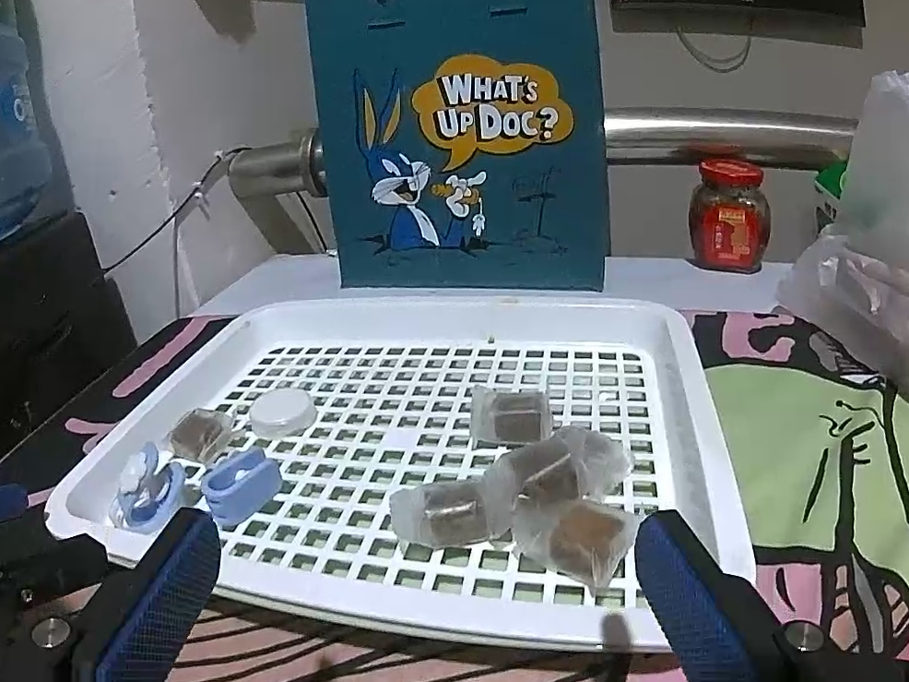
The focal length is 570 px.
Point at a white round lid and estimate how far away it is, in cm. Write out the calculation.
Pixel: (283, 411)
Edge pixels: (249, 423), (316, 403)
Size in pixels = sqrt((316 - 249)**2 + (423 - 403)**2) = 70 px
True size ~ 4.0 cm
Distance from the camera = focal length * true size / size in pixels = 570 * 4.0 / 70 = 32.6 cm
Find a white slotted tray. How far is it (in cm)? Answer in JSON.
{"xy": [689, 386], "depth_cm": 26.5}
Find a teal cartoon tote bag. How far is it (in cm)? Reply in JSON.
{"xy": [463, 146], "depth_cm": 48.0}
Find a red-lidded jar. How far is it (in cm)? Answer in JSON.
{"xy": [730, 215], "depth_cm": 45.4}
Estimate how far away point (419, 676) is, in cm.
18.4
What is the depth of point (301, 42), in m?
0.76
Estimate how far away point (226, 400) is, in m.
0.35
